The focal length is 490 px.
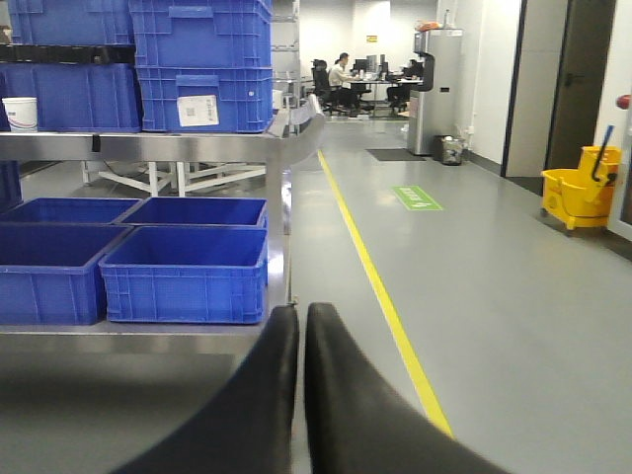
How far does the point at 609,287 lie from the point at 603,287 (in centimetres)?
2.9

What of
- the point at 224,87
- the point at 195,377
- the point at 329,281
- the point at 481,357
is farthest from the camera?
the point at 329,281

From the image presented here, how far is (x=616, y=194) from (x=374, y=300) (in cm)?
164.4

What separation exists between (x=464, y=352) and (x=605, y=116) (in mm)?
2282

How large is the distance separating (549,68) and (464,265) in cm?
270.2

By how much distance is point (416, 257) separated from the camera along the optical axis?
277.9 centimetres

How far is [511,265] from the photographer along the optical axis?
264.3 cm

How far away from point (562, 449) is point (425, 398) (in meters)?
0.40

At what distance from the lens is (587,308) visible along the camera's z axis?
218.7 centimetres

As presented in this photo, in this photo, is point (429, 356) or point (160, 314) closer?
point (160, 314)

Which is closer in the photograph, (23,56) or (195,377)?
(23,56)

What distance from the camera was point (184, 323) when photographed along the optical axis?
105.9cm

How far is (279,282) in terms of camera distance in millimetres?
1110

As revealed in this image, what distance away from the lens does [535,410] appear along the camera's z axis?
5.044ft

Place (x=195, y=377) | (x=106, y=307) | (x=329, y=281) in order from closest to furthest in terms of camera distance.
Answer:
(x=106, y=307) < (x=195, y=377) < (x=329, y=281)

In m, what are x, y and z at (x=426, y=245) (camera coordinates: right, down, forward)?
(0.721, 0.185, 2.979)

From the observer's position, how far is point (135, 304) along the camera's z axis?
1.05 meters

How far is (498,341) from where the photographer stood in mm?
1909

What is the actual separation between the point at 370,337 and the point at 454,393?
412 millimetres

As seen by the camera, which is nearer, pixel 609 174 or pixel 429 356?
pixel 429 356

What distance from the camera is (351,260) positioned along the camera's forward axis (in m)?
2.70

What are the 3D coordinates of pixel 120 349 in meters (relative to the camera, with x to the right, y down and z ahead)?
(-0.395, 0.283, 1.034)

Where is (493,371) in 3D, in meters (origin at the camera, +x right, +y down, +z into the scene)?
(0.647, 0.549, 1.720)
